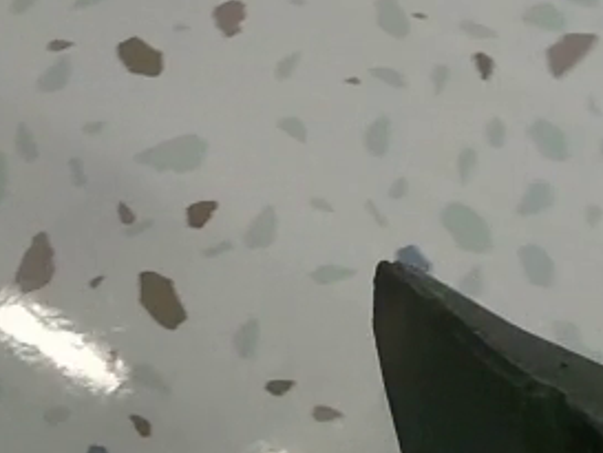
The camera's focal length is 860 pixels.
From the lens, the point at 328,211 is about 30.4 cm away.
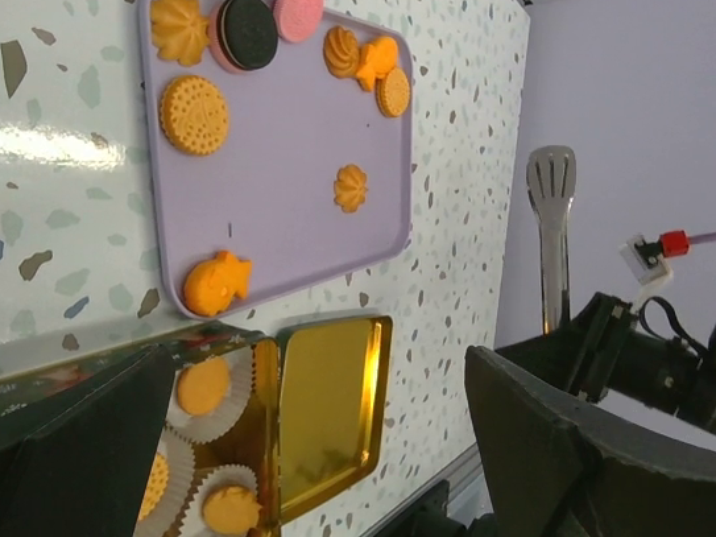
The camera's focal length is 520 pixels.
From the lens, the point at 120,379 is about 11.1 cm away.
